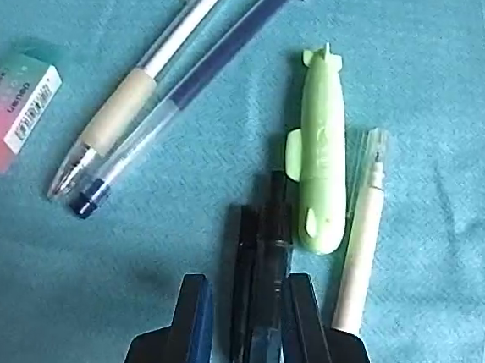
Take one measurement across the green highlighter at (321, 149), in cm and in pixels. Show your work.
Physical size ≈ 1.7 cm
Endpoints: (285, 150), (344, 149)
Size in pixels = √((344 - 285)² + (150 - 149)²) = 59 px
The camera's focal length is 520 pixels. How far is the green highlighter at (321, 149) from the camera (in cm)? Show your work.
Depth = focal length × physical size / size in pixels = 520 × 1.7 / 59 = 15.0 cm
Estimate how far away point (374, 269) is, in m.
0.144
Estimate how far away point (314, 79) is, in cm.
16.0
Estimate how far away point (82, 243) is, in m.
0.148
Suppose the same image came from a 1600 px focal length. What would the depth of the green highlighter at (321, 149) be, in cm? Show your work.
Depth = focal length × physical size / size in pixels = 1600 × 1.7 / 59 = 46.1 cm
